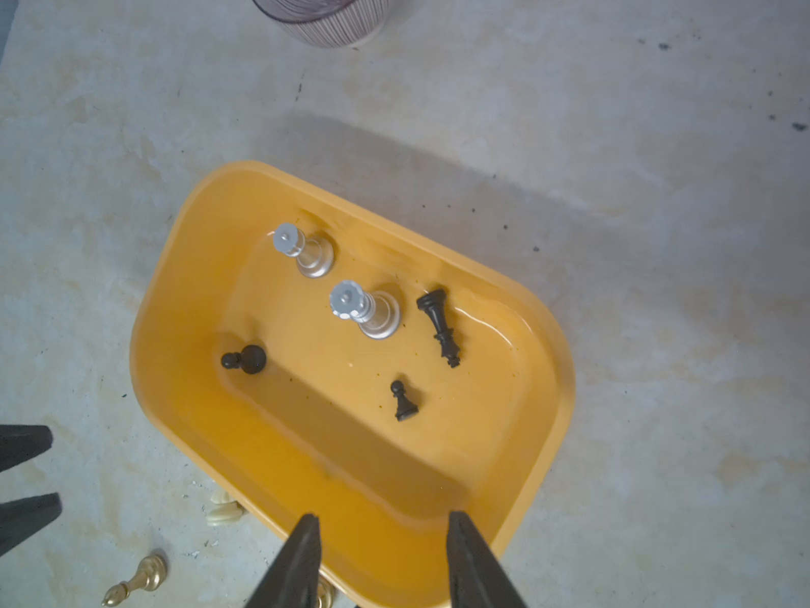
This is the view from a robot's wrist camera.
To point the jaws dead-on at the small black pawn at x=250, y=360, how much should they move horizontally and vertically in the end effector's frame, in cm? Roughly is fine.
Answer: 10 cm left, then 5 cm down.
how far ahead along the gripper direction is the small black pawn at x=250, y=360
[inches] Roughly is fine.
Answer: 6 in.
